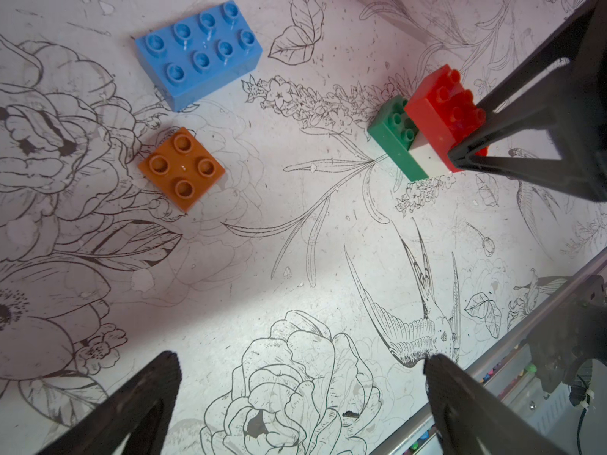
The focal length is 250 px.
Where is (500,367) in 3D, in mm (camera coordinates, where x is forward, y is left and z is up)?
(282, -217, -144)

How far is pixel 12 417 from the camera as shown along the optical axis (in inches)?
4.87

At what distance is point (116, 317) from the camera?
0.142m

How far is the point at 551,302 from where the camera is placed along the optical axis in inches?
12.87

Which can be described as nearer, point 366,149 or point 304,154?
point 304,154

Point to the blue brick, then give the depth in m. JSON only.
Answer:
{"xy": [198, 51], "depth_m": 0.139}

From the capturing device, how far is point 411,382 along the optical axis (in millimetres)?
229

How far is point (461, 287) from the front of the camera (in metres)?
0.260

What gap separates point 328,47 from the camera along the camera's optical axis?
0.662ft

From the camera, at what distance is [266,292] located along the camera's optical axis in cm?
17.6

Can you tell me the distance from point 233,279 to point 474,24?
0.361 meters

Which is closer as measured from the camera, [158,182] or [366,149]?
[158,182]

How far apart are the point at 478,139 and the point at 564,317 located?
0.316m

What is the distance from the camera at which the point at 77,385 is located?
0.134 metres

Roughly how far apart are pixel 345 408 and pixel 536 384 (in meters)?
0.269

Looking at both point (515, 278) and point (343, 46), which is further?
point (515, 278)

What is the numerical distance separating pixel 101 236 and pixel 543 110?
0.748 feet

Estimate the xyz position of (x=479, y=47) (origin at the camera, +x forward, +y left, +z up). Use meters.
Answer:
(0.285, -0.200, 0.191)
